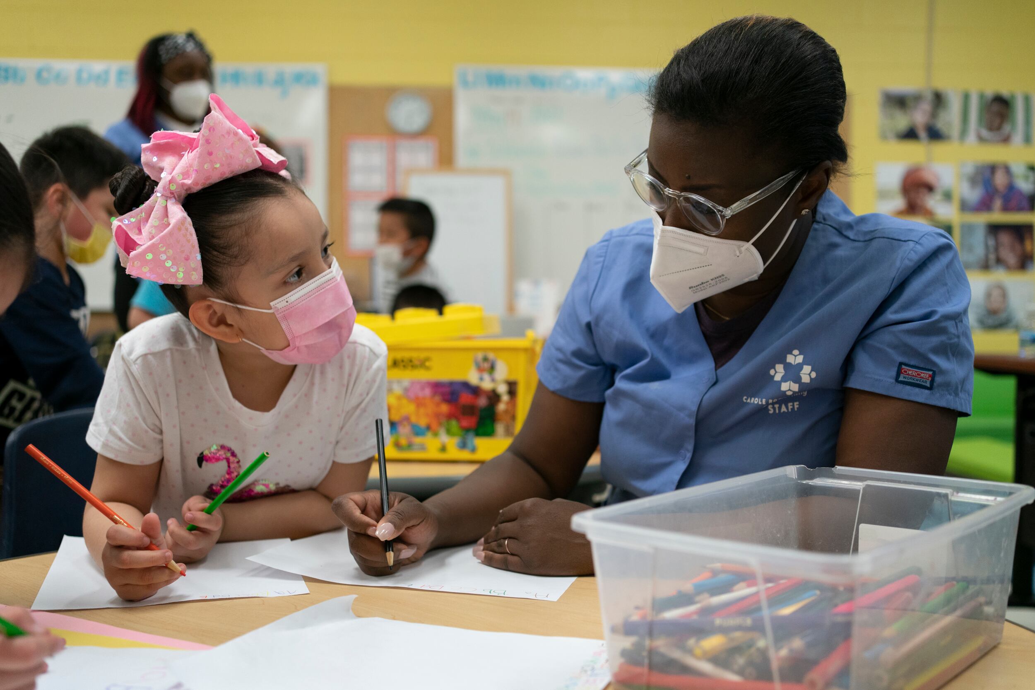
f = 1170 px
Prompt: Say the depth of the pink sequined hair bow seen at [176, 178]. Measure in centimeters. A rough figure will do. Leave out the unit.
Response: 108

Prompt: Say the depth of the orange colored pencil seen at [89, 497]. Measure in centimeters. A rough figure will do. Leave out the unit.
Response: 98

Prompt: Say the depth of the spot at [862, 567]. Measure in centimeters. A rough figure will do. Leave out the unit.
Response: 70

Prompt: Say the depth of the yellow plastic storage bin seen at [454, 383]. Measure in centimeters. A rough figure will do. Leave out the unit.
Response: 151

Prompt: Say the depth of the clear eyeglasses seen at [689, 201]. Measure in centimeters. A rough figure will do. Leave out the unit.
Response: 108

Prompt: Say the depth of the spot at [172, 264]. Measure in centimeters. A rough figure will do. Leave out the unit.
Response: 107

